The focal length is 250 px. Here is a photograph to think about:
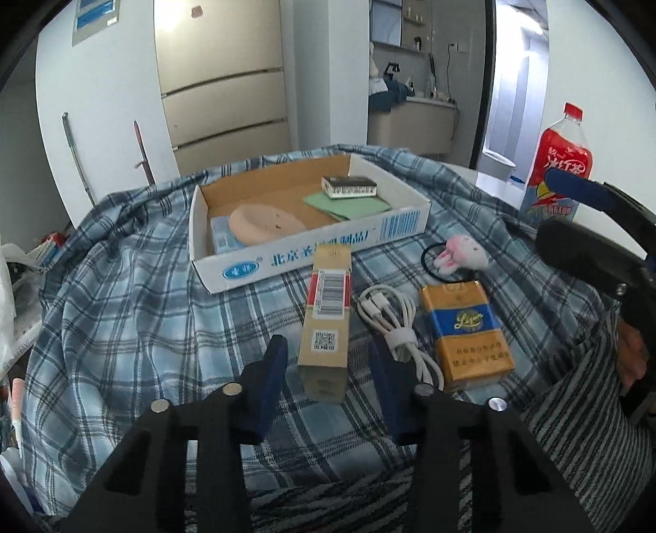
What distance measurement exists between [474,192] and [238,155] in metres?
0.971

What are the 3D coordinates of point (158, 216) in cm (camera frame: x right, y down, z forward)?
(-26.0, -9.2, 31.4)

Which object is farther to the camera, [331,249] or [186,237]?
[186,237]

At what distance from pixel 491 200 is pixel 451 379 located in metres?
0.293

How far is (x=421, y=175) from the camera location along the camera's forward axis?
349 millimetres

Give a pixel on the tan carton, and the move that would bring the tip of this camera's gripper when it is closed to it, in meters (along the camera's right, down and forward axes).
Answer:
(328, 312), offset (0.000, -0.017, -0.003)

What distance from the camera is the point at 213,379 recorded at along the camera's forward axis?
0.149 m

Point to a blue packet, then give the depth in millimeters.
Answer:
(224, 236), 223 millimeters

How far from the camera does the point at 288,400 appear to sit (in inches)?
5.69

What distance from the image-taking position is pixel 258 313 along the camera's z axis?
194 millimetres

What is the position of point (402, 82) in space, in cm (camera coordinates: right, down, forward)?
(57.0, -150.8, 146.2)

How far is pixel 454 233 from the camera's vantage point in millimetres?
272

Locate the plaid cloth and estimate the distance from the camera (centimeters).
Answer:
(144, 328), 16.6 centimeters

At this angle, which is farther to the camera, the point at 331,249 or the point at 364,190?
the point at 364,190

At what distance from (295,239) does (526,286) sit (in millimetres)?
236

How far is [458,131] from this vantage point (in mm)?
1586

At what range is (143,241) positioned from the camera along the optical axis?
0.266 metres

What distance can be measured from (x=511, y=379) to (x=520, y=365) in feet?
0.043

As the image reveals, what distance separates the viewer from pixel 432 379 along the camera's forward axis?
14.2 centimetres

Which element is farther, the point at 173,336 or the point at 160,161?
the point at 160,161
